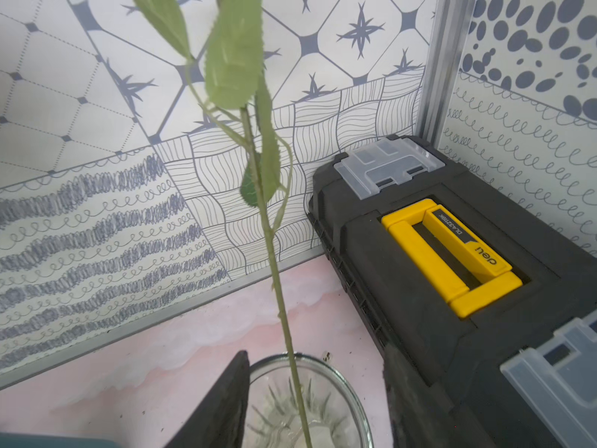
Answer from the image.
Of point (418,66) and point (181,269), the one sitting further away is point (181,269).
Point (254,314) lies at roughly 17in from the camera.
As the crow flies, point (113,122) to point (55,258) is 8in.
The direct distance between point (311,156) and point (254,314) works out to 10in.
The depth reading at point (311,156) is 15in.
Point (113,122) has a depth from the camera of 11in.
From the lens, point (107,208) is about 13in away.
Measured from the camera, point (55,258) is 14in away.
